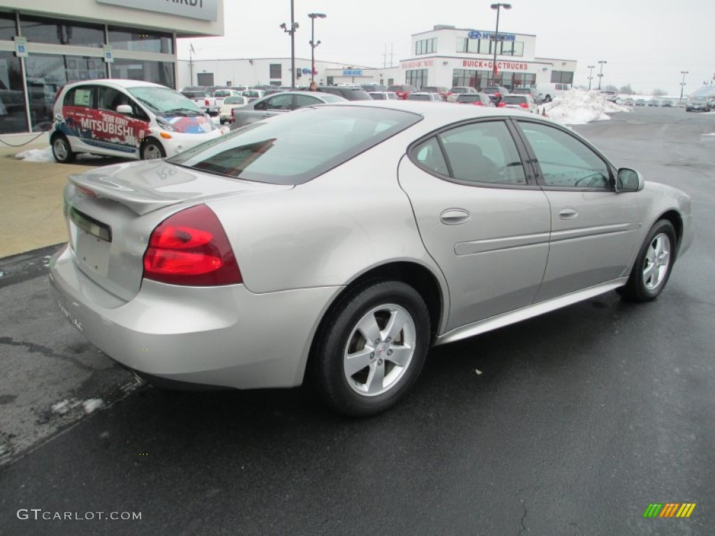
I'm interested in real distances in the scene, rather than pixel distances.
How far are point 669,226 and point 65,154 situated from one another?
10.9 metres

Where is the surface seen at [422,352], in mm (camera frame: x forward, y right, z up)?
(3061, 337, -443)

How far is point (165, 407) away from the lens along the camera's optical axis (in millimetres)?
3000

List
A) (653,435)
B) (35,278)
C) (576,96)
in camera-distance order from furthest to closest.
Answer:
(576,96) > (35,278) > (653,435)

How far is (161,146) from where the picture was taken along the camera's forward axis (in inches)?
407

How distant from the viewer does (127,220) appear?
248 cm

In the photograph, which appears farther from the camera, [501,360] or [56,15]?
[56,15]

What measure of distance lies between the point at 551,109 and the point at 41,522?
46.1 meters

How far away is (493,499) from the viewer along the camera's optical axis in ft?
7.86

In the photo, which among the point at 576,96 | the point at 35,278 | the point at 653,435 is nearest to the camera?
the point at 653,435

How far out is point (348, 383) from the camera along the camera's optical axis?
2752 millimetres

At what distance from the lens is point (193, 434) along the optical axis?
2.77 meters

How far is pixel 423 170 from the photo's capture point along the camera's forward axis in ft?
9.83

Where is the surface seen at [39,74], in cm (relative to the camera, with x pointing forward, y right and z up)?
(1489, -809, 493)

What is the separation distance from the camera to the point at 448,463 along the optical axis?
2.62 metres

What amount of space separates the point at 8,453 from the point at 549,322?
138 inches

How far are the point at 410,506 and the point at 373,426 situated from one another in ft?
1.93

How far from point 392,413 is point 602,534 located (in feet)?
3.68

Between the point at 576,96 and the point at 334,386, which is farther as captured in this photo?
the point at 576,96

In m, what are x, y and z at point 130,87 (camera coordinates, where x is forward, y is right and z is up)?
(10.91, -4.22, 3.36)

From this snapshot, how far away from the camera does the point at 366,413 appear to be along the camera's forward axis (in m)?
2.89

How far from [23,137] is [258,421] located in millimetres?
14456
